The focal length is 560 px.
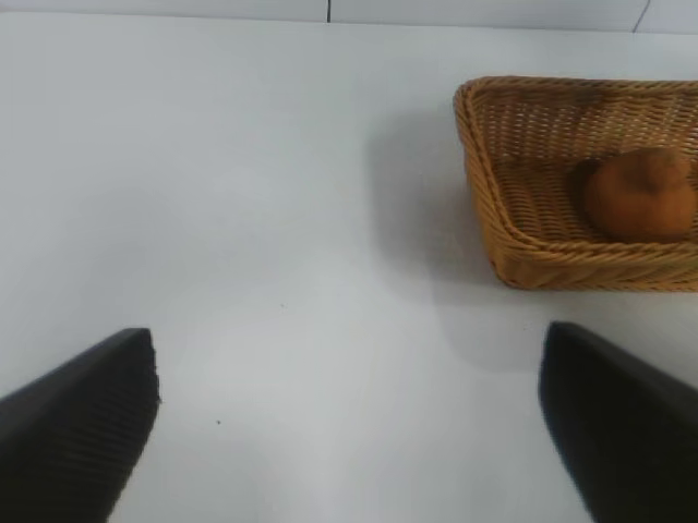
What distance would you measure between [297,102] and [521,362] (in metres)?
0.336

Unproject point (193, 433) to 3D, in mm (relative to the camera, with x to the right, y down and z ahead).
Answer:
(-105, 120, 366)

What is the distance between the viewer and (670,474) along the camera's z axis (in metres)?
0.080

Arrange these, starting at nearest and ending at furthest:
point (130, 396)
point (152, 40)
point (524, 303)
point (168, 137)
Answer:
point (130, 396) < point (524, 303) < point (168, 137) < point (152, 40)

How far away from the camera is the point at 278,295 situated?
0.434 m

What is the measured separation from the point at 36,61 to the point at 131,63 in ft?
0.304

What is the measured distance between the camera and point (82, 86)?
563 millimetres

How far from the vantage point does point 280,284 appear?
1.444 ft

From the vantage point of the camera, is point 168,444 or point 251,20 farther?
point 251,20

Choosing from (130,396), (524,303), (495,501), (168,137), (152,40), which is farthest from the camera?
(152,40)

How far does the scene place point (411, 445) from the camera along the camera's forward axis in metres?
0.373

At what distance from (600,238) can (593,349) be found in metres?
0.406

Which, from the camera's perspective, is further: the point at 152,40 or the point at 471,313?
the point at 152,40

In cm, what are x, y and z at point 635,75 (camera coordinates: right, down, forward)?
(32.5, -19.9, 66.0)

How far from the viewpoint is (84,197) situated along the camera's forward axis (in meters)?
0.477

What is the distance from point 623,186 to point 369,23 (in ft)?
1.232

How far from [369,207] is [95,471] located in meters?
0.411

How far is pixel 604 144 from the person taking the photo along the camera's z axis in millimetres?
524

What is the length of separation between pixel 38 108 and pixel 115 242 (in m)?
0.189

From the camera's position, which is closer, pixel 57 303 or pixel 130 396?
pixel 130 396

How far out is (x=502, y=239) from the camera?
1.237ft

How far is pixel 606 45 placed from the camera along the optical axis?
0.695 metres

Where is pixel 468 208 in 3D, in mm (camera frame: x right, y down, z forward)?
(101, -35, 507)
